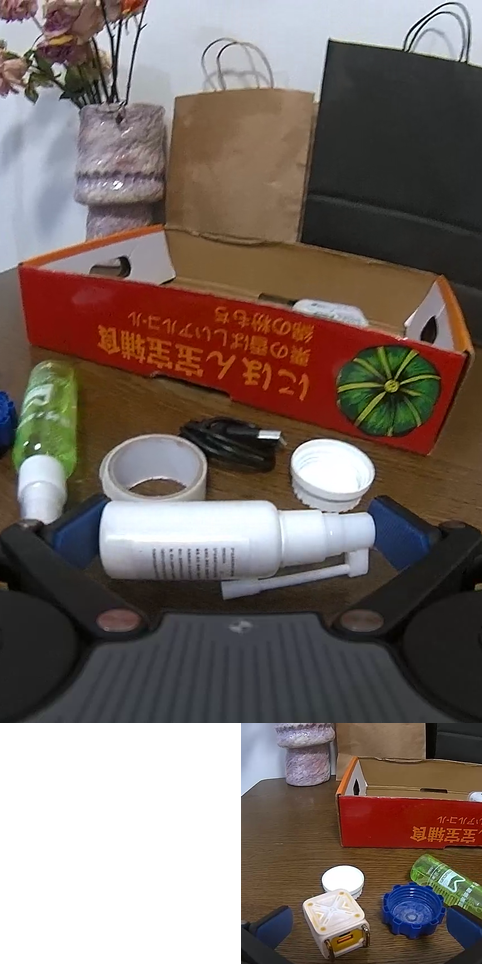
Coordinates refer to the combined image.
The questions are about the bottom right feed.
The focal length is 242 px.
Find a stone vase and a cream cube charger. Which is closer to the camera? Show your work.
Stone vase: pixel (303, 732), depth ≈ 44.7 cm
Cream cube charger: pixel (336, 919), depth ≈ 17.1 cm
Comparison: 17.1 < 44.7
Answer: cream cube charger
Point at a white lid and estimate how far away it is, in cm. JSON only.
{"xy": [343, 879], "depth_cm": 23.6}
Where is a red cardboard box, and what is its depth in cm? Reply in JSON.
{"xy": [436, 829], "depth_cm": 29.0}
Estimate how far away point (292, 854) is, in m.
0.302
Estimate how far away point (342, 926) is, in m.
0.166
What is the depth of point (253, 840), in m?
0.334
